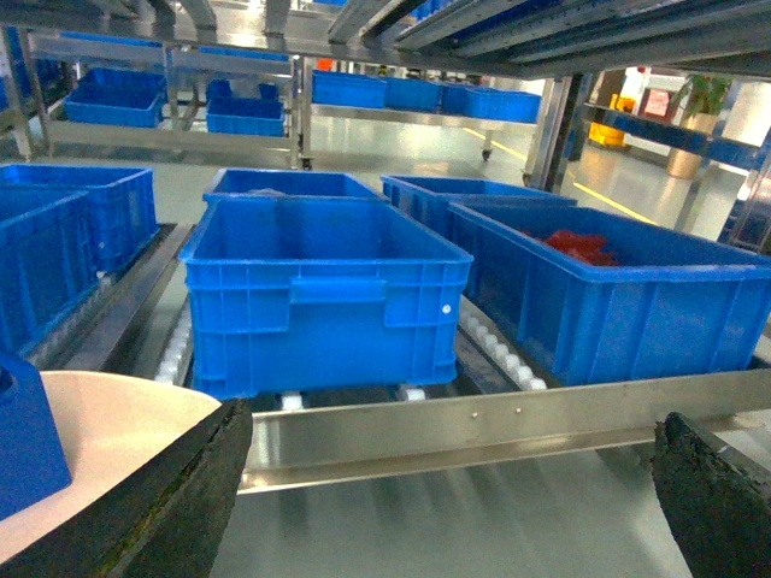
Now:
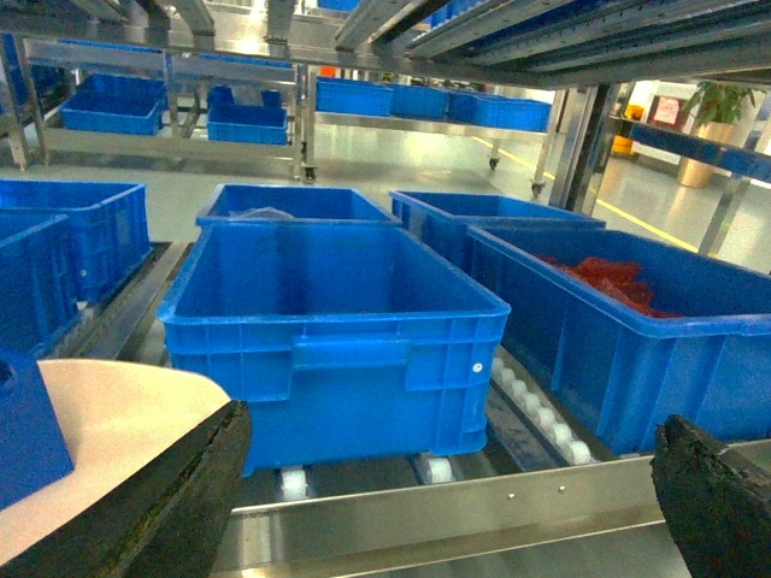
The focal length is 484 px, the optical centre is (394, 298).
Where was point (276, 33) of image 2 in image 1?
[273, 27]
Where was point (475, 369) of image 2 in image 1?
[444, 310]
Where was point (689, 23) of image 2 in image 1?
[642, 17]
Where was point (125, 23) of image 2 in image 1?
[134, 18]
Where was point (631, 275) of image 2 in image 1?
[598, 246]
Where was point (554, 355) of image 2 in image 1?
[520, 309]
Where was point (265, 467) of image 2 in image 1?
[267, 392]
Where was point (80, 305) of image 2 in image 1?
[98, 274]
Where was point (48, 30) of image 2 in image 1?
[63, 25]
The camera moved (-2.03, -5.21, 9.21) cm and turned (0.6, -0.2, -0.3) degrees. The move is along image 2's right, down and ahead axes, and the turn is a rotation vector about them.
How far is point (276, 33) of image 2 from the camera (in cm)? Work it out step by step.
Same point in image 1: (273, 27)
Lens distortion: small
With the camera's turn undone = (273, 27) rotated by (-0.6, 0.2, 0.3) degrees = (277, 33)
Parallax in x = 277 - 276 = 1 px, too small to triangulate
Estimated depth: about 103.8 cm
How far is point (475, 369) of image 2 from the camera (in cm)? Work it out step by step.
Same point in image 1: (444, 310)
Lens distortion: small
With the camera's turn undone = (444, 310) rotated by (-0.6, 0.2, 0.3) degrees = (446, 315)
Parallax in y = 315 - 369 = -54 px
Pixels from centre = 315 - 298 = 17 px
Depth = (focal length * move down - pixels from centre * move ahead) / parallax = (484 * (-5.21) - 17 * 9.21) / (-54) = (-2521.64 - 156.57) / (-54) = -2678.21 / (-54) = 49.6 cm
